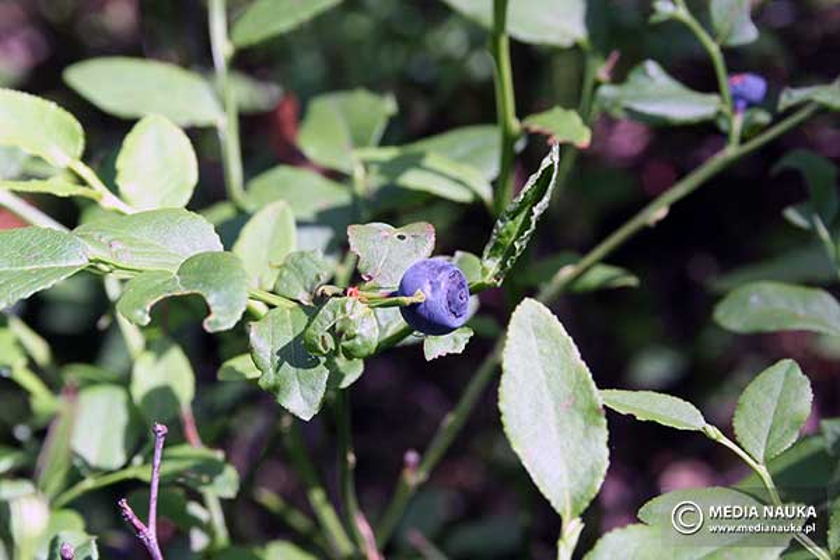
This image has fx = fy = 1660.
**Question:** I'd like the distance from the camera to the oval leaf at x=552, y=409.
**Answer:** ~6.4 inches

**Question:** How much distance lies between the oval leaf at x=552, y=409 and the ripe blueberry at x=437, y=296, point to point?
**Answer:** ~0.7 inches

**Question:** What's the distance to the ripe blueberry at x=437, y=296 from the camera position?
**Answer:** ~6.2 inches

**Question:** Of the two, point x=517, y=378 and point x=634, y=93, which one is farther back?
**Answer:** Point x=634, y=93

**Question:** How far apart are point x=560, y=420 and point x=385, y=283 in real space, point to point?
**Answer:** ~0.9 inches

**Question:** Please tell me the depth of point x=385, y=283 as seen from the camera.
**Answer:** ~6.6 inches

**Question:** Give me the range from the camera to point x=560, y=420.
**Answer:** ~6.4 inches

**Question:** how far is point x=634, y=93 from point x=517, y=378 in real life
**Answer:** ~2.8 inches

